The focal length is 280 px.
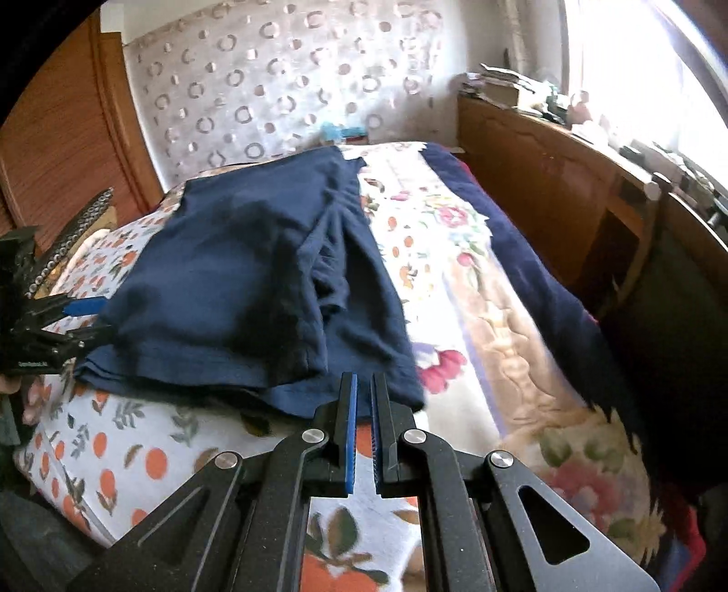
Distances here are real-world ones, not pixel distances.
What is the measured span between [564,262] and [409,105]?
1.526 m

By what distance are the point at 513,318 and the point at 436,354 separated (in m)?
0.189

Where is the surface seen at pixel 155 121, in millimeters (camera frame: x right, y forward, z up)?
(-1575, 1483, 1564)

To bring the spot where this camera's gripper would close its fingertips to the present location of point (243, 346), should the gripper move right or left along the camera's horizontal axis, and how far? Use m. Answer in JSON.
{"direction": "left", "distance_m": 0.073}

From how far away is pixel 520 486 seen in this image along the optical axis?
0.194 ft

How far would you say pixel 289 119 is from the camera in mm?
1721

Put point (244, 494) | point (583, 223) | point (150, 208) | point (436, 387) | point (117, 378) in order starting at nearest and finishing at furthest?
point (244, 494) → point (117, 378) → point (436, 387) → point (583, 223) → point (150, 208)

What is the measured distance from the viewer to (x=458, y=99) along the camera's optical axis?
163.9 centimetres

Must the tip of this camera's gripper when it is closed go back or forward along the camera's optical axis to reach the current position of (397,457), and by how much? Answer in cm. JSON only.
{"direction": "back", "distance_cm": 5.2}

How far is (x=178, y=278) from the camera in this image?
197 millimetres

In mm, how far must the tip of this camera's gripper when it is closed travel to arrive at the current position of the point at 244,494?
71

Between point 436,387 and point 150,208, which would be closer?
point 436,387

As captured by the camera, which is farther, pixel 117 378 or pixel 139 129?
pixel 139 129

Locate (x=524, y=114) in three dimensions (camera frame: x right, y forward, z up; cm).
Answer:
(89.7, 111.7, 112.7)

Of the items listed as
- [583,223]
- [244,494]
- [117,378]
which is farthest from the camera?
[583,223]

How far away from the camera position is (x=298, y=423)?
0.517 feet

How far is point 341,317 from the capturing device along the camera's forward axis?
0.192 meters

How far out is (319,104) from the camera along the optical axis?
1663mm

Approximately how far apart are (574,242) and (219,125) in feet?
7.738

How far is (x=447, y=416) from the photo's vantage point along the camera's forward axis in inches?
16.32

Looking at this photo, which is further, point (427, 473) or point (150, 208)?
point (150, 208)

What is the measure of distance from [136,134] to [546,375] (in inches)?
107.55

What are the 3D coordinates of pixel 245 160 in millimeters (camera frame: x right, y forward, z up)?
(-858, 1903, 1240)

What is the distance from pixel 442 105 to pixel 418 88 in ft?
0.723

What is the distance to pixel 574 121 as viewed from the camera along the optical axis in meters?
0.936

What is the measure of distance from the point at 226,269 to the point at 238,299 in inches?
1.40

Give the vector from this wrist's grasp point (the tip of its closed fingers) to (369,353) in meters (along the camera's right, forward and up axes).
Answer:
(0.005, 0.047, 0.019)
